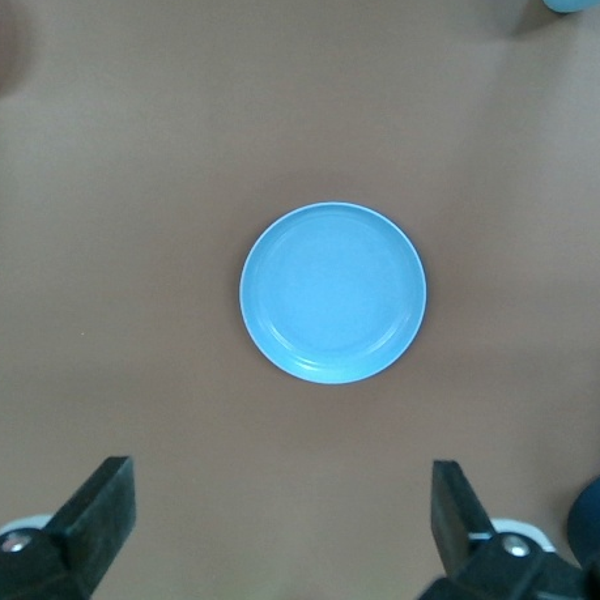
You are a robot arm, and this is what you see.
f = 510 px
Prompt: how far forward must the claw go to be level with the blue plate @ 332,293
No need to be exact. Tell me briefly.
Response: 0.39 m from the fingertips.

Prompt: Could you work out how far sideways the hand needs to shift to line up with the blue plate @ 332,293? No need to be exact. Tell me briefly.
Response: Probably 0.03 m to the right.

